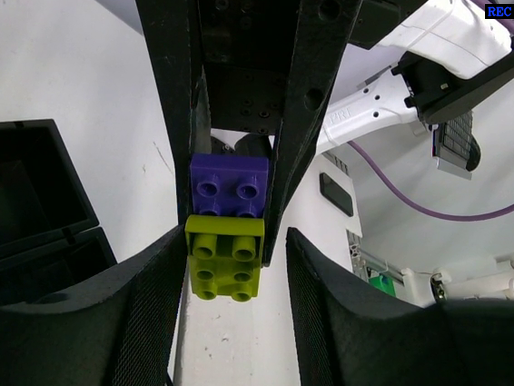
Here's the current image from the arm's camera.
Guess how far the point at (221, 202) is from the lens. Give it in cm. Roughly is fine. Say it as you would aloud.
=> Fifteen centimetres.
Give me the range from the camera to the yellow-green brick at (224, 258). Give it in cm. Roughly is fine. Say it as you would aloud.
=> Fourteen centimetres.
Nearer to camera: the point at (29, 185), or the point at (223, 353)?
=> The point at (29, 185).
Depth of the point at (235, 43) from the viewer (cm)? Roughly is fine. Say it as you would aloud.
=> Fifteen centimetres.
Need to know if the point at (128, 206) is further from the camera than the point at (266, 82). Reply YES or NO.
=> YES.
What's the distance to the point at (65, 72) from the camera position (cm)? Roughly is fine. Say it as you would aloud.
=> Forty-eight centimetres.
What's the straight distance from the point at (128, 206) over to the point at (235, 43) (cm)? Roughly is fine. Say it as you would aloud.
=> Thirty-seven centimetres.
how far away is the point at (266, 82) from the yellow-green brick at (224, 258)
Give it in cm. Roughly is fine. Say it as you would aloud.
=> Nine centimetres.
